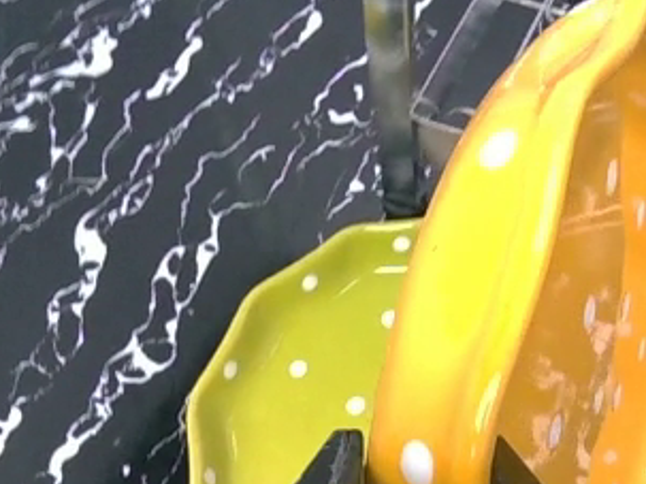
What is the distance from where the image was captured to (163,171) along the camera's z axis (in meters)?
0.47

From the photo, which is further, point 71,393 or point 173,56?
point 173,56

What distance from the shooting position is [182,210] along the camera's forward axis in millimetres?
456

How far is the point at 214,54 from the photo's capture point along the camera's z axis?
0.52m

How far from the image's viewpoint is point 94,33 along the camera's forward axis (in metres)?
0.55

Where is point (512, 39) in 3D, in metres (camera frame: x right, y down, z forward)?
(0.112, -0.118, 0.499)

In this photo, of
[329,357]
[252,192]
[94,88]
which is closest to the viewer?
[329,357]

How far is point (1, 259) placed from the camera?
1.492ft

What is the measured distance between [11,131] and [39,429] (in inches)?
7.54

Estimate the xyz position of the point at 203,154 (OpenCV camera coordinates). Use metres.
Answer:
(-0.064, -0.046, 0.477)

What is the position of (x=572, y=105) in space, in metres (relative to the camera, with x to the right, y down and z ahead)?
(0.037, -0.020, 0.125)

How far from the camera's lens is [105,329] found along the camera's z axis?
420 millimetres

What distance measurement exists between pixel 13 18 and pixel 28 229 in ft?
0.56

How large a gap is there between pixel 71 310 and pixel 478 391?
348 mm

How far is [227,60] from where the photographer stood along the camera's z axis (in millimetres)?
517

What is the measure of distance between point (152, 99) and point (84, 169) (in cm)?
5.9

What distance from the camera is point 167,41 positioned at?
1.751 ft

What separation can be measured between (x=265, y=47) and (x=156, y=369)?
21.5 cm

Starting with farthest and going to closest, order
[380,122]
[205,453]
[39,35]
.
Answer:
[39,35] → [380,122] → [205,453]

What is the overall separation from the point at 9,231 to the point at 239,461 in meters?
0.22

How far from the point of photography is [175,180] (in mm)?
469

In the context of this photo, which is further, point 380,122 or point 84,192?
point 84,192

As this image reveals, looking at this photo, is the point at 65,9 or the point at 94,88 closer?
the point at 94,88
